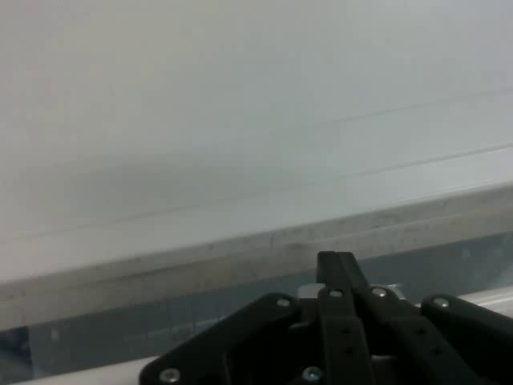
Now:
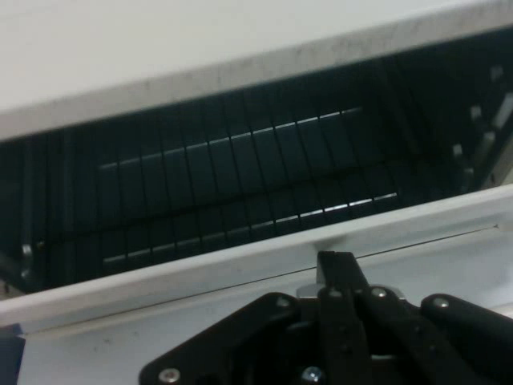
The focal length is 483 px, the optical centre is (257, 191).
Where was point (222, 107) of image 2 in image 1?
hidden
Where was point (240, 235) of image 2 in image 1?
hidden
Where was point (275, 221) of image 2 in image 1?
hidden
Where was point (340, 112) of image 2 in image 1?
hidden
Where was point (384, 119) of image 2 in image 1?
hidden
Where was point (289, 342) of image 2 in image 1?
moved
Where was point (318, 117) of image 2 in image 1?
hidden
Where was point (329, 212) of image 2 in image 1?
hidden
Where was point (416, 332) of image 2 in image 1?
on the gripper
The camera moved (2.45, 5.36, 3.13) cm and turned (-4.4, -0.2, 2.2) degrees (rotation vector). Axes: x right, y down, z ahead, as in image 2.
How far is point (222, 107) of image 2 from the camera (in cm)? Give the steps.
In image 1: hidden, so can't triangulate
Depth by eye ≈ 54.0 cm
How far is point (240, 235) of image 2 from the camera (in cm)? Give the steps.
In image 1: hidden, so can't triangulate
Depth by eye ≈ 46.7 cm
